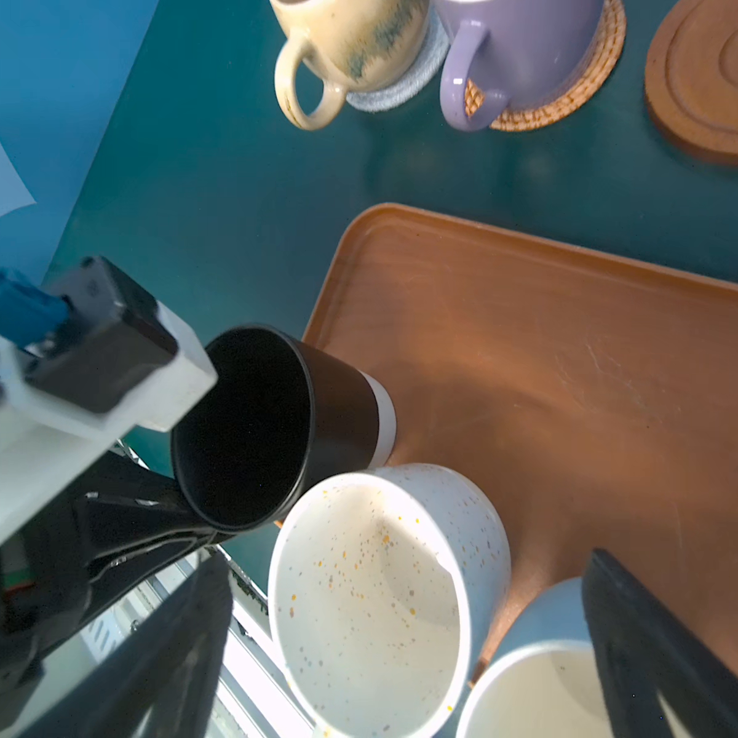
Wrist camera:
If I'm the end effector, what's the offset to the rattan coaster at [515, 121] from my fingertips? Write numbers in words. Right: eight centimetres / up: nine centimetres / forward: twenty-four centimetres
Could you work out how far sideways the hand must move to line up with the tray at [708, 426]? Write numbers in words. Right: fifteen centimetres
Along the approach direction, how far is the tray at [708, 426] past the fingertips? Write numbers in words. Ten centimetres
